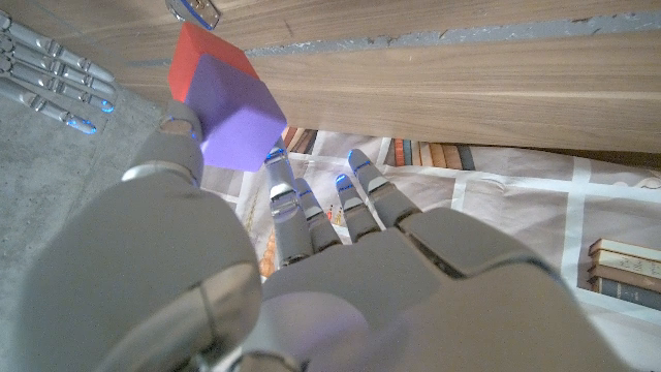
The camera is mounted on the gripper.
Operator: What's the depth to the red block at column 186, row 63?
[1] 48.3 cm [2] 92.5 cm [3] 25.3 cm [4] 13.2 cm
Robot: 4
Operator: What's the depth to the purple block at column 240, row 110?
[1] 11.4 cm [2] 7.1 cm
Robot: 1
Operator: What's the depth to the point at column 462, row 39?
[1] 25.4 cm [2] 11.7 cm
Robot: 1
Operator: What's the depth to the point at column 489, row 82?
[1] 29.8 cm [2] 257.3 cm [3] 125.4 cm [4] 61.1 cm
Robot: 1
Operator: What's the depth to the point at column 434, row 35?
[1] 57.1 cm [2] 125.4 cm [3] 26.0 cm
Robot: 3
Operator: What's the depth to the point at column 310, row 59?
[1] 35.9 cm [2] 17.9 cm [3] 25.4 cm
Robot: 1
